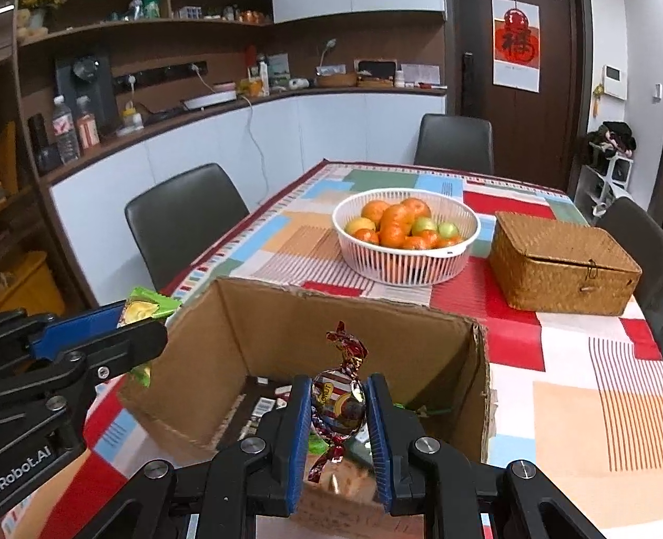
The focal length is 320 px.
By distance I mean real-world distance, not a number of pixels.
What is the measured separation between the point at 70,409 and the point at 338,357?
0.23 m

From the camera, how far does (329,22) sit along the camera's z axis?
169.0cm

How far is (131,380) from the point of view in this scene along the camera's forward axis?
7.36 inches

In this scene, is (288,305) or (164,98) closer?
(288,305)

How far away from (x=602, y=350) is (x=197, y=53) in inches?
83.25

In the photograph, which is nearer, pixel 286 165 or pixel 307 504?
pixel 307 504

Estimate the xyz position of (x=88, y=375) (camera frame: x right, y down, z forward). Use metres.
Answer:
(-0.082, 0.033, 0.082)

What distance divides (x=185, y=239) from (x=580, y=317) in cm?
91.6

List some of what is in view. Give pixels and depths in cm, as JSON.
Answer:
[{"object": "green packet", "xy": [144, 304], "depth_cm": 13.4}, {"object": "twist-wrapped candy", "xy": [339, 397], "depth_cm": 10.2}, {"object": "cardboard box", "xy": [281, 334], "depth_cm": 29.1}]

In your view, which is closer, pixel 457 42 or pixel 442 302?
pixel 442 302

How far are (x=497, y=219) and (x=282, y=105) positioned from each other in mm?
1555

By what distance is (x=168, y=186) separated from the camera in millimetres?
800

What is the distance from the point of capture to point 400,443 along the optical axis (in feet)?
0.24

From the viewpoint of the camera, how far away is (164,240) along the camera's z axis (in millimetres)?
777

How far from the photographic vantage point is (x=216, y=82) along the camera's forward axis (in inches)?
65.87

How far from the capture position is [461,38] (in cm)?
162.7

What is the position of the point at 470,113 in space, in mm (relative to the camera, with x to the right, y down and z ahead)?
(945, -1094, 1910)

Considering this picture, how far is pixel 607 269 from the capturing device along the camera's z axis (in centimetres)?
35.8
